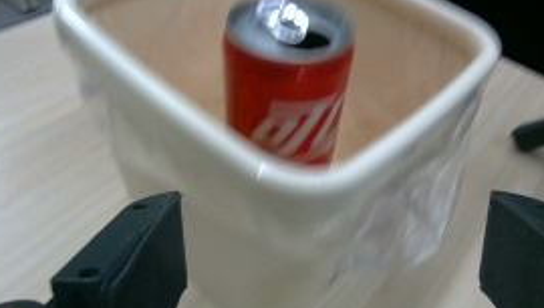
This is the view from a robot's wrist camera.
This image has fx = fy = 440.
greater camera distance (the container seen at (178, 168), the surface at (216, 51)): The surface at (216, 51)
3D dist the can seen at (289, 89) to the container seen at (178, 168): 54 mm
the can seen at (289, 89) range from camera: 182 mm
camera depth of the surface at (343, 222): 158 mm
